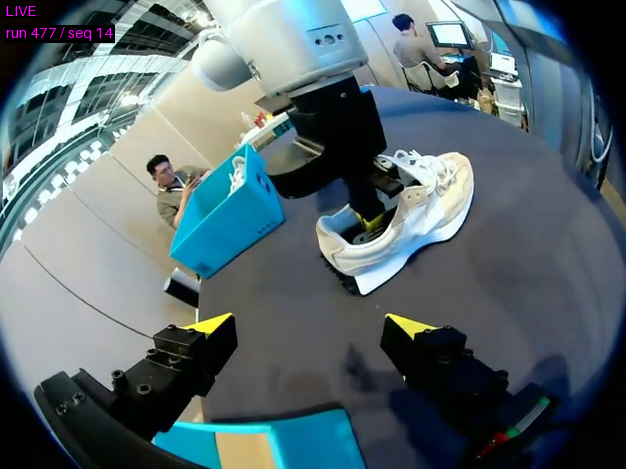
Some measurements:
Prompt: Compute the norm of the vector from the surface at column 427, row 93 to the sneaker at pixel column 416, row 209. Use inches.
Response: Roughly 88 in.

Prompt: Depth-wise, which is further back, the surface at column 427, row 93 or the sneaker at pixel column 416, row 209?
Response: The surface at column 427, row 93.

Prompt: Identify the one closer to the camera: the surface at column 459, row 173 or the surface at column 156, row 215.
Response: The surface at column 459, row 173.

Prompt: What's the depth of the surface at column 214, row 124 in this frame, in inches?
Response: Roughly 80 in.

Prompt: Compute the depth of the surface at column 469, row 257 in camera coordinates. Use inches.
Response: Roughly 9 in.

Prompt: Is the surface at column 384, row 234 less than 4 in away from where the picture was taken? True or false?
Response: False.

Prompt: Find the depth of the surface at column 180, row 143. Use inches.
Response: Roughly 81 in.

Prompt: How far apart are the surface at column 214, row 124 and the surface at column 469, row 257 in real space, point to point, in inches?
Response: Roughly 105 in.

